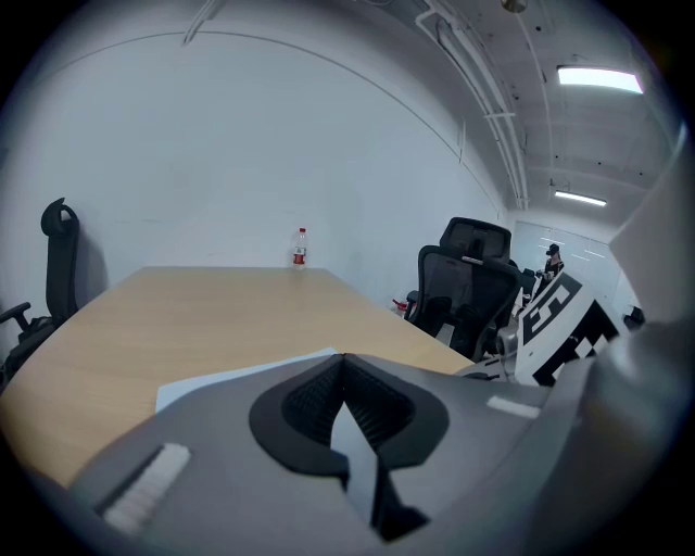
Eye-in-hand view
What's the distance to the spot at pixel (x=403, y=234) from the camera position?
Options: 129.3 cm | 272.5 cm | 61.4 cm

129.3 cm

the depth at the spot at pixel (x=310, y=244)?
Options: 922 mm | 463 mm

922 mm

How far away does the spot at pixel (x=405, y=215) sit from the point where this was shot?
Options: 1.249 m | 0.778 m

1.249 m

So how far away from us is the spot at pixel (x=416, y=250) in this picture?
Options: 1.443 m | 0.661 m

1.443 m

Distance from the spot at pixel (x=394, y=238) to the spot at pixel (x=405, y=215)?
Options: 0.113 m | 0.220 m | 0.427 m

0.220 m

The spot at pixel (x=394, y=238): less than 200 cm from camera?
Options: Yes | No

Yes

